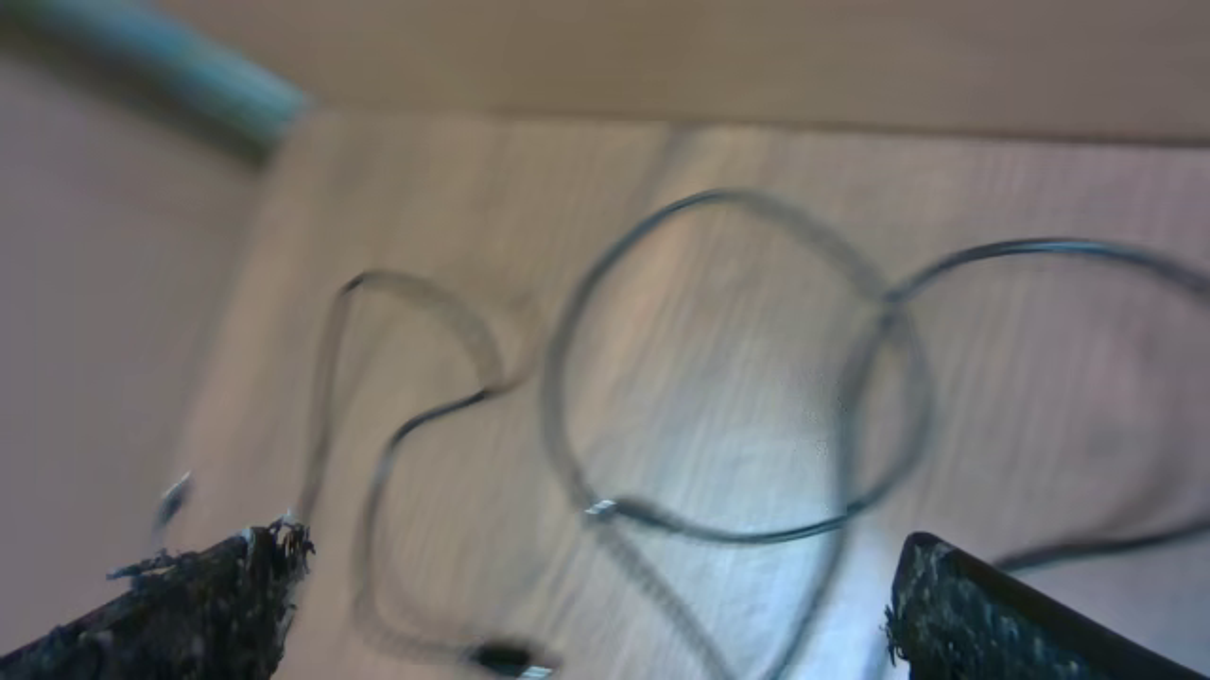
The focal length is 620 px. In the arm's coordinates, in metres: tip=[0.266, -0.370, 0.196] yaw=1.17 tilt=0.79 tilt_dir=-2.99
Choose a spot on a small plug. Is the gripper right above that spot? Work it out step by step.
Small plug: pixel (505, 652)
Spot straight below the gripper: (813, 506)
Gap right in the image ≈ -0.163 m
Gap up in the image ≈ -0.081 m
Image right, in the arm's axes = (cos(yaw), sin(yaw)) = (cos(1.17), sin(1.17)) = (0.390, 0.921)
Image up, in the arm's axes = (-sin(yaw), cos(yaw)) = (-0.921, 0.390)
Move = gap right × image right + gap up × image up = -0.163 × (0.390, 0.921) + (-0.081) × (-0.921, 0.390) = (0.011, -0.182) m
Target = tip + move = (0.266, -0.370) + (0.011, -0.182) = (0.277, -0.552) m
Distance to move = √(0.011² + (-0.182)²) = 0.182 m
Lined up (within 0.02 m)? 0.182 ≥ 0.02, so no
